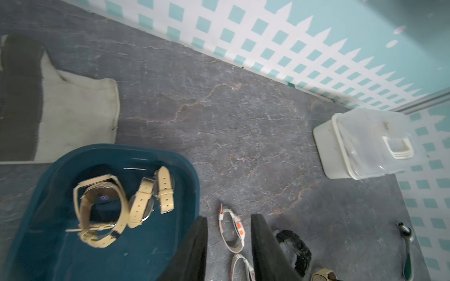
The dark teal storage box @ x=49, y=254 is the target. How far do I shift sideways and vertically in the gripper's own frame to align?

Left: 198 millimeters and down: 100 millimeters

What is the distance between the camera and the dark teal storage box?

174 millimeters

